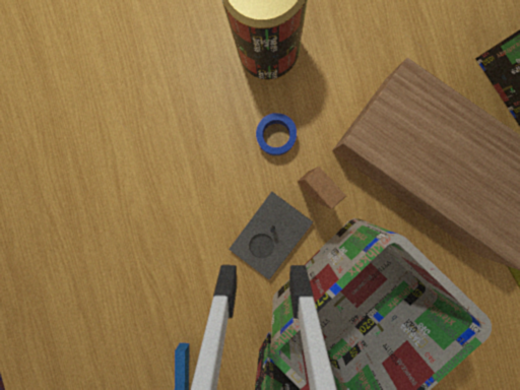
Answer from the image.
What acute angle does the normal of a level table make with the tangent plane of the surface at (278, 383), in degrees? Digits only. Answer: 0
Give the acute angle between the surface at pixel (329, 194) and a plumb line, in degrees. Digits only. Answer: 89
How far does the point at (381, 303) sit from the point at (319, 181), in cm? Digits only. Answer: 19
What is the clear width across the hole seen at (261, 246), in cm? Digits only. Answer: 3
